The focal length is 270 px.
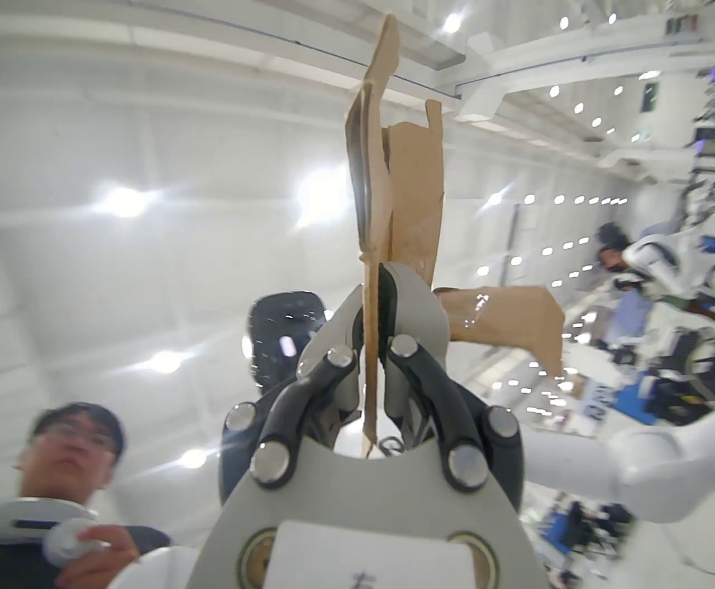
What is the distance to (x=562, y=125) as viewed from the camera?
5.611 meters

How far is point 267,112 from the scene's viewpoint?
3696mm

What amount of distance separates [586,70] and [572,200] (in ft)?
10.975

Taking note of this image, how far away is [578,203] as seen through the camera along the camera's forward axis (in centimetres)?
642.6

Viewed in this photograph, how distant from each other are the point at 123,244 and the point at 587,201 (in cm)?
907.3

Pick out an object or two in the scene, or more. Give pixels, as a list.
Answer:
- cardboard sheet (415, 184)

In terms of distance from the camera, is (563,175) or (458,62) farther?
(563,175)

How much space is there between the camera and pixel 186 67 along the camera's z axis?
3.157 metres

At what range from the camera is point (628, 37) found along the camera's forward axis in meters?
3.148

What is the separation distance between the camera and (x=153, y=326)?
3.309 metres

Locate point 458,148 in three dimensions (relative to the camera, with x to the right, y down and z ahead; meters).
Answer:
(1.726, -2.576, 5.040)

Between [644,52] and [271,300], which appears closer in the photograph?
[271,300]

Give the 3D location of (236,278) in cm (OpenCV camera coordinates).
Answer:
(-182.8, -10.4, 373.2)

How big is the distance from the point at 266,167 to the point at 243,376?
310.7cm

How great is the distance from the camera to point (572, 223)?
21.066ft

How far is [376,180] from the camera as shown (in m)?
0.096

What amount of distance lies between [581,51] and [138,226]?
640.6 centimetres
